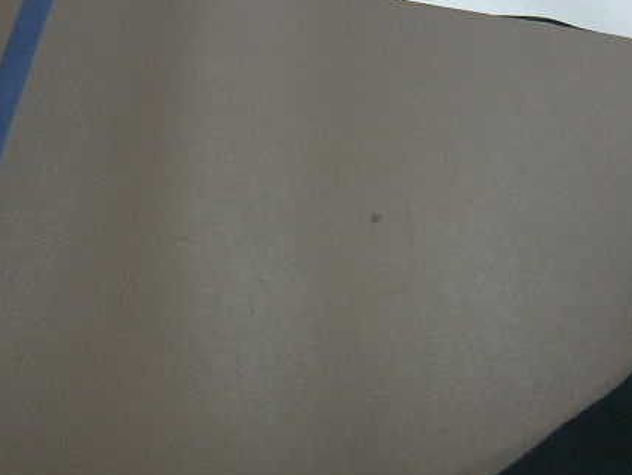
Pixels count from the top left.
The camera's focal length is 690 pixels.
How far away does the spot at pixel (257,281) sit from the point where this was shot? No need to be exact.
Approximately 20 centimeters.
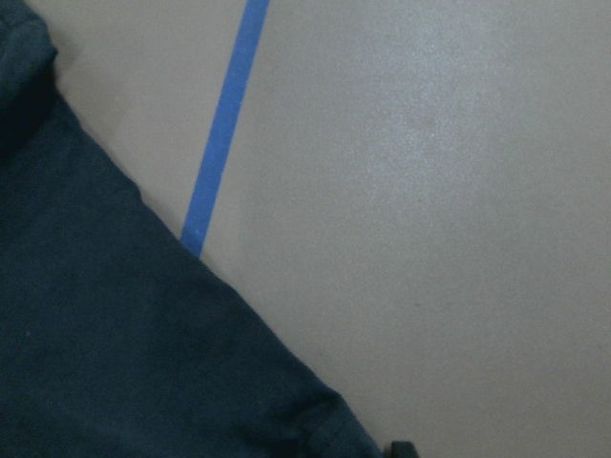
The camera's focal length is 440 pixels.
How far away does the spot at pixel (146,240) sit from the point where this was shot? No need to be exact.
Approximately 17 centimeters.
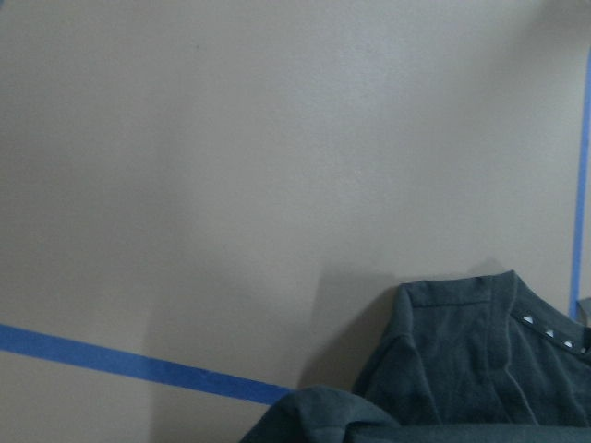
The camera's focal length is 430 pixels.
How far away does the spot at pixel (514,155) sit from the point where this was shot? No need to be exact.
Approximately 31 centimeters.
